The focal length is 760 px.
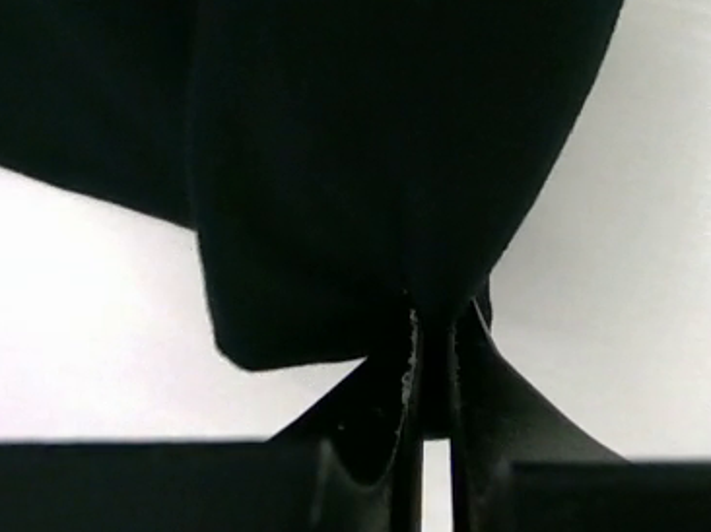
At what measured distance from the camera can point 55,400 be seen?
0.263m

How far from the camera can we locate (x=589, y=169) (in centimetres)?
16.9

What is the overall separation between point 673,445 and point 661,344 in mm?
29

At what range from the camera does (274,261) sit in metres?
0.168

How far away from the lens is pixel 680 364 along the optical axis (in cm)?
17.9

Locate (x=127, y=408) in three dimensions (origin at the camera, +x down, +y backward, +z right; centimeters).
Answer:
(4.5, -25.3, -7.1)

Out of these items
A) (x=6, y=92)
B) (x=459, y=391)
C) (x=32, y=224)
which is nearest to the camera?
(x=459, y=391)

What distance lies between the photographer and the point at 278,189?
0.163 m

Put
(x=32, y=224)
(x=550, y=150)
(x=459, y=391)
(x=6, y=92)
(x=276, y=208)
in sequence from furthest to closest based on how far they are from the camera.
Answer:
(x=32, y=224), (x=6, y=92), (x=276, y=208), (x=550, y=150), (x=459, y=391)

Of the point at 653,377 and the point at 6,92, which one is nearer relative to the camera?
the point at 653,377

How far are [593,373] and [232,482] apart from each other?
0.550 ft

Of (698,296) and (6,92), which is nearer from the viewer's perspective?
(698,296)

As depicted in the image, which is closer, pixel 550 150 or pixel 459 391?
pixel 459 391

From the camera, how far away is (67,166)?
0.217 metres

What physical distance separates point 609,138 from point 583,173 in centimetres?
1.0

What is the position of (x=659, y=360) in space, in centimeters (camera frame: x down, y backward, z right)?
(2.3, -18.1, 7.4)

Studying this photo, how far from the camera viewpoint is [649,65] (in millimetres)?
155

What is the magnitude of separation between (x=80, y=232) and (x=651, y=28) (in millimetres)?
167

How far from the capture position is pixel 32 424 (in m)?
0.272

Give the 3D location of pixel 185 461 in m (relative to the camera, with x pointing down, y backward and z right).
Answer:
(0.009, -0.036, -0.008)

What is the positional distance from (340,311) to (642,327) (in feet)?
0.240

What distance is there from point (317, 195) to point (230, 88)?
0.095 feet

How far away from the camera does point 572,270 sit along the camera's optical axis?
0.180 meters
